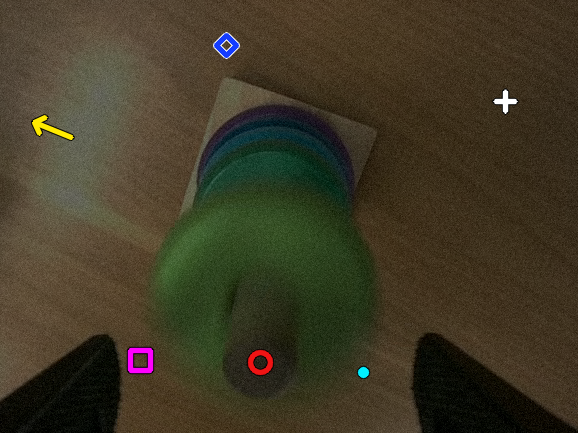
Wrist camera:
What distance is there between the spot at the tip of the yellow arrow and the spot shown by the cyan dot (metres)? about 0.247 m
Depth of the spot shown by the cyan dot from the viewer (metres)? about 0.299 m
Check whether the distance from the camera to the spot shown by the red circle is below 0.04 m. no
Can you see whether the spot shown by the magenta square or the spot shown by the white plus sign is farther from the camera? the spot shown by the magenta square
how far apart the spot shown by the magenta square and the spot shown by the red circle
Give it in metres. about 0.238 m
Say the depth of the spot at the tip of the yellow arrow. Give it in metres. about 0.250 m
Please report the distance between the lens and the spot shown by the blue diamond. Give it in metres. about 0.242 m
